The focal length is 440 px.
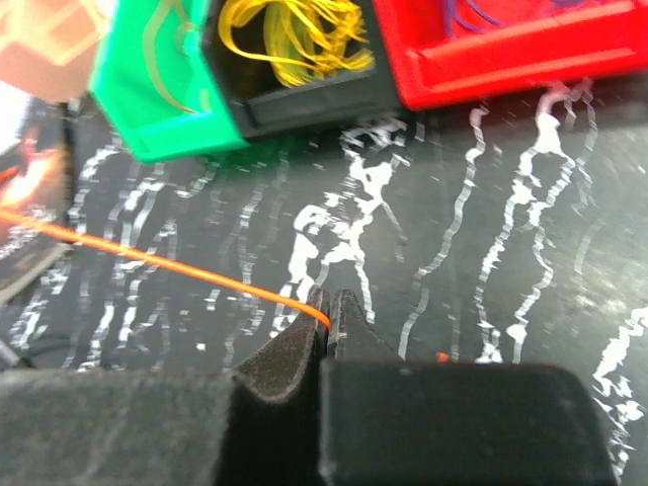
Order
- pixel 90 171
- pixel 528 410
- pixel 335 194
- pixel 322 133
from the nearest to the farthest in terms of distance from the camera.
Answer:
pixel 528 410, pixel 335 194, pixel 322 133, pixel 90 171

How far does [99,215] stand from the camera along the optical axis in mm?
456

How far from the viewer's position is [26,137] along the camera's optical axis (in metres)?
0.595

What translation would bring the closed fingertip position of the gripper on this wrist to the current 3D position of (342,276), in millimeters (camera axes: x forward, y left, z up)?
(118, -9, -1)

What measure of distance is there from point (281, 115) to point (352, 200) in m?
0.069

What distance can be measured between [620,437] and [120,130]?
0.378 m

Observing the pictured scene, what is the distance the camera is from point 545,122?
21.8 centimetres

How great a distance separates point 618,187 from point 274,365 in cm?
18.6

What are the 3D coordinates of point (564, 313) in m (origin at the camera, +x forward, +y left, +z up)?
(0.191, -0.110, -0.032)

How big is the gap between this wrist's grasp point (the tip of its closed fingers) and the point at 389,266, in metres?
0.107

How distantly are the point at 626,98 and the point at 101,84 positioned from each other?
34.5 centimetres

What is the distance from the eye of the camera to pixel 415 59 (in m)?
0.215

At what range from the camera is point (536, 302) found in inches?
7.84

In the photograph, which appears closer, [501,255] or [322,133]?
[501,255]

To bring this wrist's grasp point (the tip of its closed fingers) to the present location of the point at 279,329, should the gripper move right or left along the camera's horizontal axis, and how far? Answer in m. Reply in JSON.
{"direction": "left", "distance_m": 0.031}

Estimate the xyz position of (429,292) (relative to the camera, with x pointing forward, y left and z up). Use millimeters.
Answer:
(232, -57, -26)

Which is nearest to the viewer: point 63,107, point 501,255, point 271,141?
point 501,255

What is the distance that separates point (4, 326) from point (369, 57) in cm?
50.4

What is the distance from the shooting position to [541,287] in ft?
0.655

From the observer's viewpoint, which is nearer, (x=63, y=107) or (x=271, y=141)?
(x=271, y=141)

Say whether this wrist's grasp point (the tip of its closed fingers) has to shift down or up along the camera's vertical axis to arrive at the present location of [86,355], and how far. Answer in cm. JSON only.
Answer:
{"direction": "down", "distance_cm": 8.2}

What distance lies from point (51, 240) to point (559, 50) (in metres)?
0.501

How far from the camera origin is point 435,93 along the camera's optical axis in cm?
22.0

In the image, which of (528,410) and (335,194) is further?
(335,194)

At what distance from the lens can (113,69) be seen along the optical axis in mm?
348

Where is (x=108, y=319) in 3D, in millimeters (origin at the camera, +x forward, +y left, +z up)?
(402, 190, -68)

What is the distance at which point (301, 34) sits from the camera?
0.320 meters
